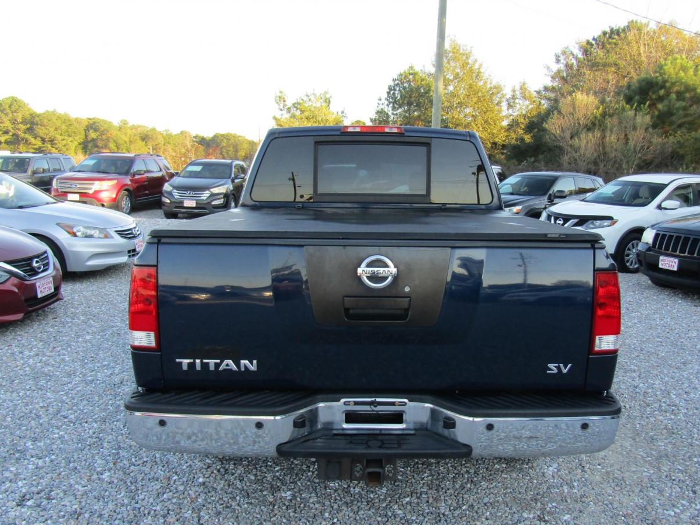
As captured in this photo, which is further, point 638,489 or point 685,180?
point 685,180

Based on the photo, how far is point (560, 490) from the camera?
2.87 m

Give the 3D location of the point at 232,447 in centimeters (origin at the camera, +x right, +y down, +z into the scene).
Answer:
(-50, 80, 223)

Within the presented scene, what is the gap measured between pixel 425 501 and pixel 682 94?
2839cm

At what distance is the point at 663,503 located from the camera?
8.98ft

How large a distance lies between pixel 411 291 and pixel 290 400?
2.35 feet

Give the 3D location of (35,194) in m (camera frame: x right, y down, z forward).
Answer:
(-5.09, -1.10, 8.64)

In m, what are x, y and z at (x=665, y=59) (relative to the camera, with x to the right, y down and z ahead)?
(18.40, -11.85, 29.67)

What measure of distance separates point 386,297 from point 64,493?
2.14 m

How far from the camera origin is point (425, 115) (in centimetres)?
4924

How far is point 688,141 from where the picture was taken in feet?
70.4

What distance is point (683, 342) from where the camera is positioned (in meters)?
5.52

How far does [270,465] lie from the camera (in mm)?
3118

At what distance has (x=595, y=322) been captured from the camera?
2220mm

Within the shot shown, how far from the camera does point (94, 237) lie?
8.07 m

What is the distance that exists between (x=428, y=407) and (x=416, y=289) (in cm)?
53

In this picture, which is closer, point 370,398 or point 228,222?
point 370,398

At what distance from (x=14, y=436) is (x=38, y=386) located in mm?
881

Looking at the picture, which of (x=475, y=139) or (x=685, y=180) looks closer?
(x=475, y=139)

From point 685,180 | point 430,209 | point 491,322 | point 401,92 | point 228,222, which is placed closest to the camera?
point 491,322

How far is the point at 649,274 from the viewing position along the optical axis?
7816 mm

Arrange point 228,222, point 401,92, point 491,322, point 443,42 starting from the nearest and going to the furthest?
point 491,322 → point 228,222 → point 443,42 → point 401,92

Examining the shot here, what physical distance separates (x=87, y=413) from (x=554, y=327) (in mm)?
3310
